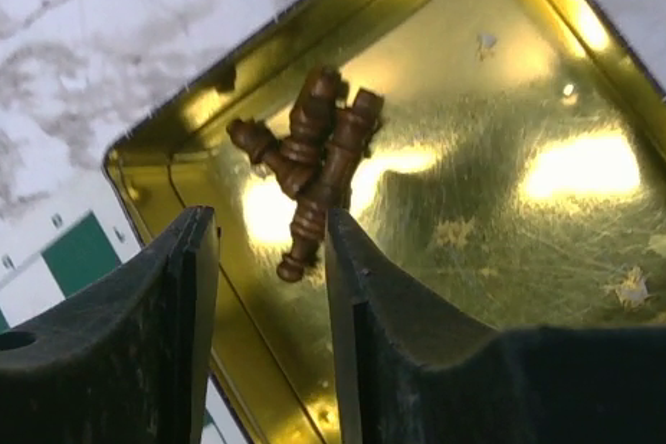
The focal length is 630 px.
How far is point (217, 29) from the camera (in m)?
0.277
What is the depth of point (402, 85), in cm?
24.7
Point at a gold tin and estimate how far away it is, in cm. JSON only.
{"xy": [544, 196], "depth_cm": 23.0}
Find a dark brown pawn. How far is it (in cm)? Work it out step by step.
Pixel: (251, 135)
Edge pixels: (232, 120), (305, 185)
Size in the image = sqrt((305 - 232)^2 + (185 - 120)^2) = 98 px
Real size: about 4.1 cm
Distance = focal length * real size / size in the image = 630 * 4.1 / 98 = 26.4 cm
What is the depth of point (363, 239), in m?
0.119
